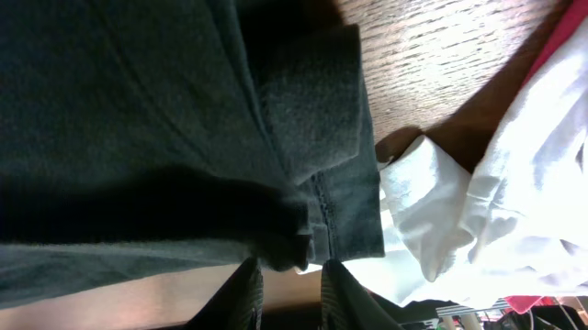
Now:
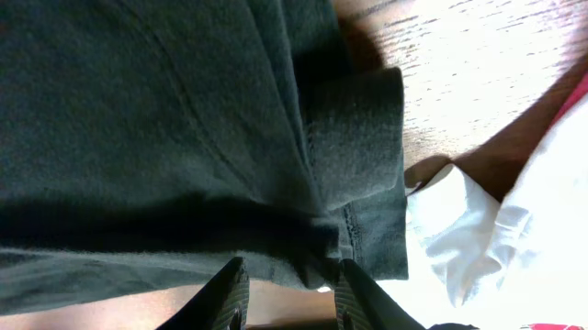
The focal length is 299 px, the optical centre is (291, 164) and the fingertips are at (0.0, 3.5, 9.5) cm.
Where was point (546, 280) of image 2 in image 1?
[518, 250]
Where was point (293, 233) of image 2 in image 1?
[261, 211]
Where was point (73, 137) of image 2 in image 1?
[6, 110]
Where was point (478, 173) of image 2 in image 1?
[449, 145]
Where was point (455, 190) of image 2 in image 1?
[426, 161]
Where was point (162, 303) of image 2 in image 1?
[141, 295]
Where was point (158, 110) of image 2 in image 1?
[96, 75]
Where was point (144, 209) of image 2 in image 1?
[99, 190]
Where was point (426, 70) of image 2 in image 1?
[390, 30]
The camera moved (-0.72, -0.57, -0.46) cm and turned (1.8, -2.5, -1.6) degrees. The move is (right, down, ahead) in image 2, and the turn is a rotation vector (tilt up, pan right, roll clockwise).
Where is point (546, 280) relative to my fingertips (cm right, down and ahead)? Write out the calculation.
Same point in image 1: (518, 250)
Lens distortion: small
With the camera's turn undone = (518, 250) rotated by (-1.8, 2.5, 1.6) degrees = (539, 270)
Shift in y = 270 − 280 = -10 px
Pixels from centre = 270 − 164 = 106 px
Depth = (focal length × move down − pixels from centre × move ahead) / shift = (299 × (-0.57) − 106 × (-0.46)) / (-10) = (-170.43 − (-48.76)) / (-10) = -121.67 / (-10) = 12.2 cm
Right of the camera = (x − centre x) × depth / focal length = (546 − 291) × 12.2 / 299 = 10.4 cm
Down from the camera = (y − centre y) × depth / focal length = (280 − 164) × 12.2 / 299 = 4.7 cm
From the fingertips = (right, down, depth) − fingertips = (10.4, 4.7, 12.2) − (0.0, 3.5, 9.5) = (10.4, 1.2, 2.7) cm
Between the fingers? no
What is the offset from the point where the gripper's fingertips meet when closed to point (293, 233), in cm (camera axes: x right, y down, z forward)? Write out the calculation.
Same point in image 1: (261, 211)
Lens distortion: small
With the camera's turn undone = (261, 211) rotated by (-1.8, 2.5, 1.6) degrees = (273, 220)
Shift in x = 273 − 293 = -20 px
Pixels from centre = 273 − 291 = -18 px
Depth = (focal length × move right − pixels from centre × move ahead) / shift = (299 × (-0.72) − (-18) × (-0.46)) / (-20) = (-215.28 − 8.28) / (-20) = -223.56 / (-20) = 11.2 cm
Right of the camera = (x − centre x) × depth / focal length = (293 − 291) × 11.2 / 299 = 0.1 cm
Down from the camera = (y − centre y) × depth / focal length = (233 − 164) × 11.2 / 299 = 2.6 cm
From the fingertips = (right, down, depth) − fingertips = (0.1, 2.6, 11.2) − (0.0, 3.5, 9.5) = (0.1, -0.9, 1.7) cm
Between the fingers? no
